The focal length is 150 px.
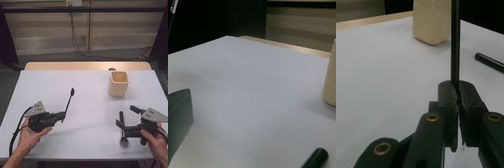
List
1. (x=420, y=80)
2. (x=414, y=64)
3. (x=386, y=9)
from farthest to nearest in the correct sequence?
(x=386, y=9) → (x=414, y=64) → (x=420, y=80)

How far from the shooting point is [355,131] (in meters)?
0.183

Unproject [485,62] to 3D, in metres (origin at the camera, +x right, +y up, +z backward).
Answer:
(0.148, 0.048, -0.327)

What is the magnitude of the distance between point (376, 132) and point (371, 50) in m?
0.197

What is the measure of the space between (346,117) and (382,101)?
47 millimetres

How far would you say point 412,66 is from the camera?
0.974 ft

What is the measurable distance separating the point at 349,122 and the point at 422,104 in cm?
9.3

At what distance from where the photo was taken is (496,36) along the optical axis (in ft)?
1.579

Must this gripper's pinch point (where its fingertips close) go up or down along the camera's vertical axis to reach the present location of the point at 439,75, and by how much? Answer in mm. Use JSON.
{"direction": "up", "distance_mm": 24}

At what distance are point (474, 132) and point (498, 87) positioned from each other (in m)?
0.234

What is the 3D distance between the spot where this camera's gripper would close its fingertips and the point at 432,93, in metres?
0.132

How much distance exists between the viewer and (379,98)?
225 millimetres

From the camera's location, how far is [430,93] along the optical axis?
0.242m

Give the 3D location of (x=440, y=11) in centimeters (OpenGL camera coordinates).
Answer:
(4.4, 15.4, -31.9)

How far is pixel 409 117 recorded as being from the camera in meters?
0.203

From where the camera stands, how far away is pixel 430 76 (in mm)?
278

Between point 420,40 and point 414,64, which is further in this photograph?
point 420,40

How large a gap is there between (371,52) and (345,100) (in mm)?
136

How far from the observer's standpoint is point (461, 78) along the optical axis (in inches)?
11.03

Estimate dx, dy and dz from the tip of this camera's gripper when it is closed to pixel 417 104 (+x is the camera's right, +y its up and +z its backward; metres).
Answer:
(-0.028, -0.022, -0.111)

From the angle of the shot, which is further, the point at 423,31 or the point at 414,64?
the point at 423,31

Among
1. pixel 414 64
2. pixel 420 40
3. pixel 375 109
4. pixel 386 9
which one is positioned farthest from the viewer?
pixel 386 9

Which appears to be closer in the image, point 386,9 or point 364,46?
point 364,46

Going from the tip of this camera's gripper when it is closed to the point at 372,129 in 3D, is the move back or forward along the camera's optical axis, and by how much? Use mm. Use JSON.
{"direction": "forward", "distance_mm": 75}

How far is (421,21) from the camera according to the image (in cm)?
35.1

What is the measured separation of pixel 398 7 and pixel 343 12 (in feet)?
1.761

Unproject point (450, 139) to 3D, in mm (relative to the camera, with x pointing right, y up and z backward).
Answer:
(15, -27, -73)
